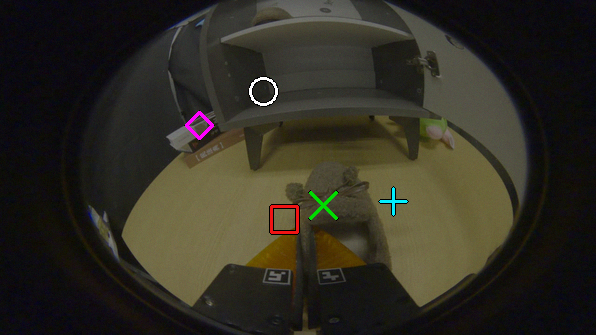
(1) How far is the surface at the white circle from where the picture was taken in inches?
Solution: 14.0
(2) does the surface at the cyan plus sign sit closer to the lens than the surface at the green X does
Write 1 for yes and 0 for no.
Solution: 0
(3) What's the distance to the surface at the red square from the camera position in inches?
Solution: 8.1
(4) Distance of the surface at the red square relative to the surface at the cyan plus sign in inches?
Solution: 6.6
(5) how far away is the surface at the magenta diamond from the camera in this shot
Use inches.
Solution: 14.0
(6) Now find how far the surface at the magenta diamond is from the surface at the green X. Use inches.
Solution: 17.3
